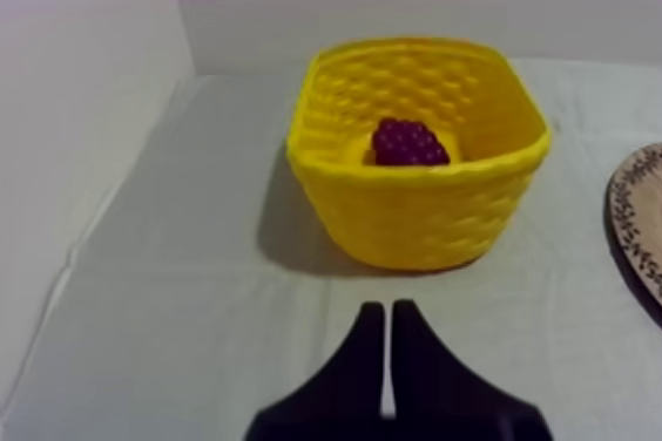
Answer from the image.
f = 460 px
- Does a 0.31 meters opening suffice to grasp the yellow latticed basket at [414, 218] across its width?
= Yes
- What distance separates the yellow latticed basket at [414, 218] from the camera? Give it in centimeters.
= 31.0
